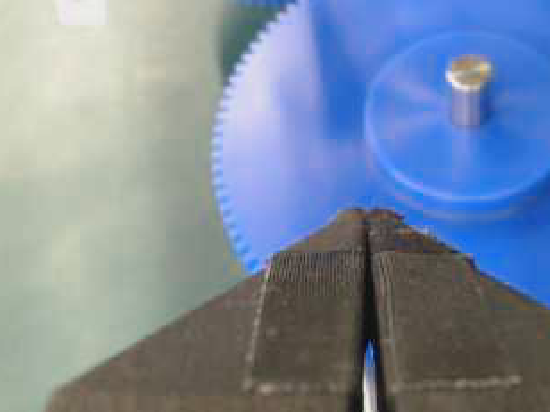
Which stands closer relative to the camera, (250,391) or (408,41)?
(250,391)

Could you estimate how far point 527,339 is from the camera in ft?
0.34

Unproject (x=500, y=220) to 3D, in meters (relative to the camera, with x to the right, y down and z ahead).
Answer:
(0.061, 0.004, 0.311)

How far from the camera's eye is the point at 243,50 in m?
0.41

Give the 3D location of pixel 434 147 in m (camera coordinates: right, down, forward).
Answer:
(0.043, -0.016, 0.313)

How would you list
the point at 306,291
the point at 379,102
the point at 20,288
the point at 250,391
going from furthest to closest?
the point at 20,288, the point at 379,102, the point at 306,291, the point at 250,391

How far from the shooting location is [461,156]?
31.0 cm

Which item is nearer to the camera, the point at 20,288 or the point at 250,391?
the point at 250,391

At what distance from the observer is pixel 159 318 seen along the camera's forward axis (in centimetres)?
36.1

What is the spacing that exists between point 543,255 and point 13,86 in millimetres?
207

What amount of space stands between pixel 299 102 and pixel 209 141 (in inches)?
2.57

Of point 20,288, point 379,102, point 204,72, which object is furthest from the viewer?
point 204,72

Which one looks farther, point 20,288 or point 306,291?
point 20,288

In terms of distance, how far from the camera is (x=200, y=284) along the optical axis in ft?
1.20

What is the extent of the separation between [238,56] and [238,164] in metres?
0.09

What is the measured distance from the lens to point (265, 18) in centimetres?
41.9

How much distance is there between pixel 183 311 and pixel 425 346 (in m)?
0.26

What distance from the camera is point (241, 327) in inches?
4.33

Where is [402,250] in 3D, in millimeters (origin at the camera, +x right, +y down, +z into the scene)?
(14, 5, 130)

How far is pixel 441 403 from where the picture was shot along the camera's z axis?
9.3 cm

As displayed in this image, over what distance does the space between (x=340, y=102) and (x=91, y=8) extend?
13.7cm

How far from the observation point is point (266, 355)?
103mm
